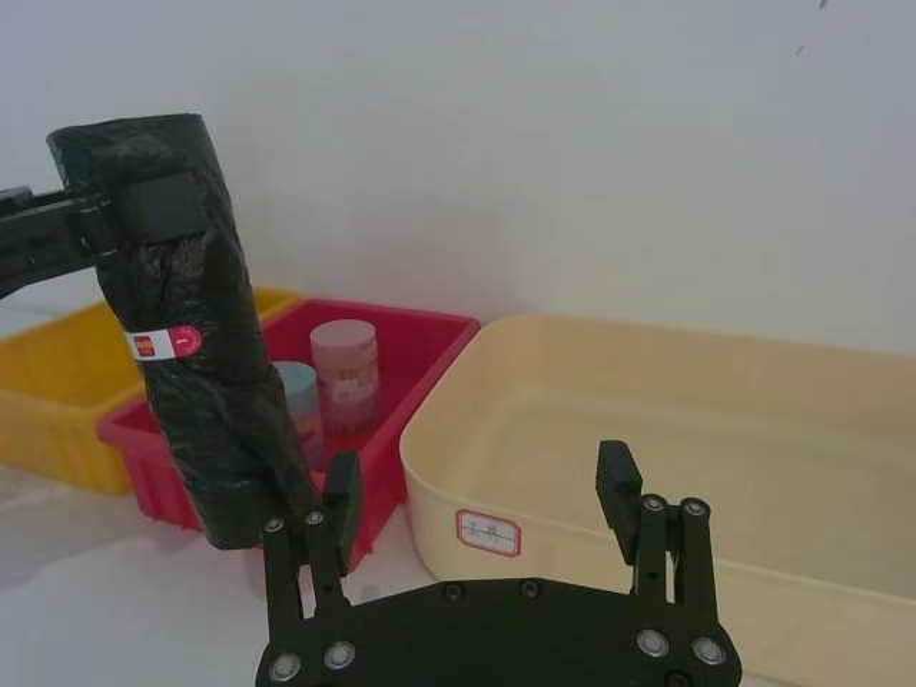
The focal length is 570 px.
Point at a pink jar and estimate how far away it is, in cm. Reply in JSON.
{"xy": [345, 351], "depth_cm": 41.0}
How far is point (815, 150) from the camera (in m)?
0.378
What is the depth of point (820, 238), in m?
0.397
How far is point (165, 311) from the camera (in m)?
0.178
